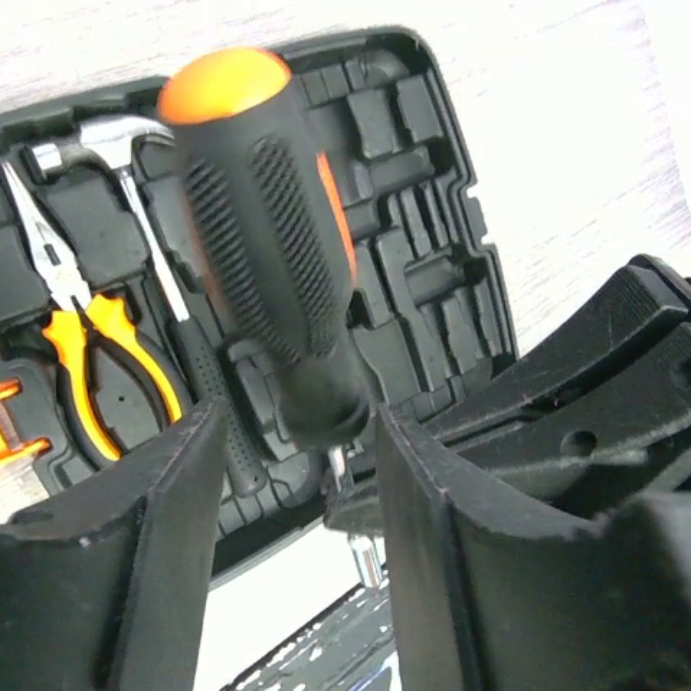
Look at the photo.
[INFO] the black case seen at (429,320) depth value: 0.37 m
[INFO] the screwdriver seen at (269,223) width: 0.03 m
